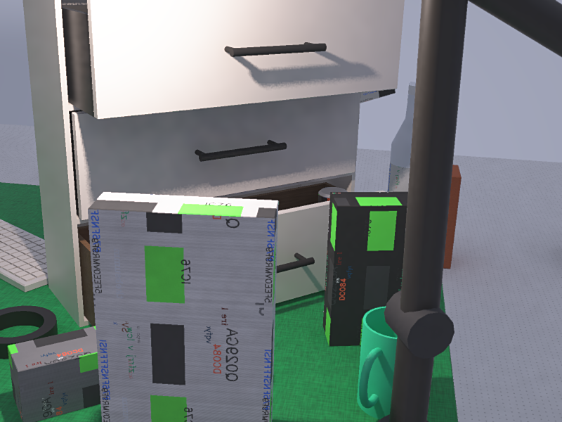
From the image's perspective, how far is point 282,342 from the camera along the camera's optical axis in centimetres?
103.4

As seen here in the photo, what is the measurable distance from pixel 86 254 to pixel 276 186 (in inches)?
12.79

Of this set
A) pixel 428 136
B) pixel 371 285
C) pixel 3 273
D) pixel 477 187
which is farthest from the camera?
pixel 477 187

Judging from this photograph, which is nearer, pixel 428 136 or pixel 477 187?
pixel 428 136

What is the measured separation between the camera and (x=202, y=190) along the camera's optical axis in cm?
109.1

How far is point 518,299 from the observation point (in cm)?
326.0

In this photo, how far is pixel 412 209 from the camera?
0.70 m

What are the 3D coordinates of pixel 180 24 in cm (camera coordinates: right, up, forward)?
(-12.5, 23.3, 89.5)

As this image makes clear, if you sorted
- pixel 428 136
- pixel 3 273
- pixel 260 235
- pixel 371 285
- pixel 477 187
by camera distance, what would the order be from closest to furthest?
pixel 428 136, pixel 260 235, pixel 371 285, pixel 3 273, pixel 477 187

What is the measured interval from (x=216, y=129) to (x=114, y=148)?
0.16 m

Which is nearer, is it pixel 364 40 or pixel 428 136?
pixel 428 136

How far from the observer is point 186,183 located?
3.518ft

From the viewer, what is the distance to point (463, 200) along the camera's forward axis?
4.56 meters

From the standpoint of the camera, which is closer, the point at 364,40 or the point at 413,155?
the point at 413,155

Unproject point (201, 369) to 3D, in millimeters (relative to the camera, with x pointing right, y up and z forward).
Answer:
(-87, -173, 785)

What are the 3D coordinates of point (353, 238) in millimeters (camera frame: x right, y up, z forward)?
(98, -38, 973)

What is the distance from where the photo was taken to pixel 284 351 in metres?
1.01

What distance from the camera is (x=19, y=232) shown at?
1.35 m

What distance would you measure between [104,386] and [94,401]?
0.09 meters

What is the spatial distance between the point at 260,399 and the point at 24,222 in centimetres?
84.0

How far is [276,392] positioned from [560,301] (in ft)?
8.77

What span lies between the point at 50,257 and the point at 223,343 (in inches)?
18.67

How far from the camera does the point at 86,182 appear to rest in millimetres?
984
